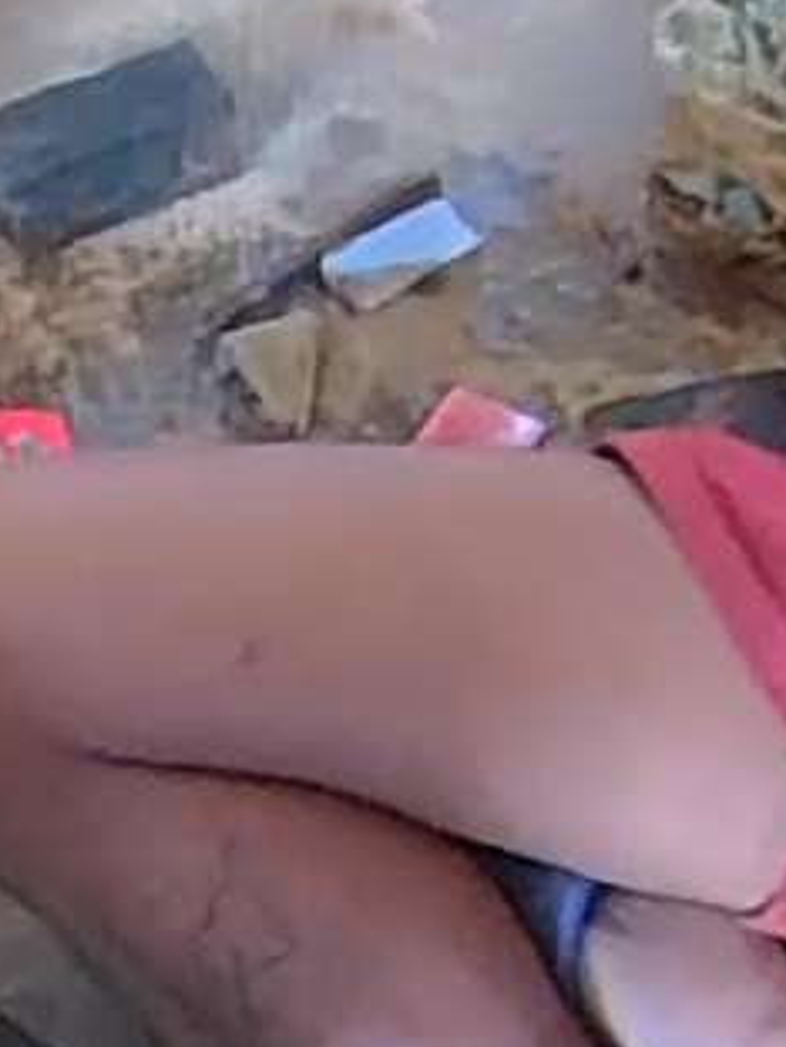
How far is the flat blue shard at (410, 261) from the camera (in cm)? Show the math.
Edge pixels: (330, 292), (465, 217)
Actual size ≈ 7.4 cm
Size in the image = √((465 − 330)² + (292 − 217)²) = 154 px
Focal length ≈ 1950 px
Depth = focal length × actual size ÷ size in the image = 1950 × 7.4 ÷ 154 = 93.7 cm
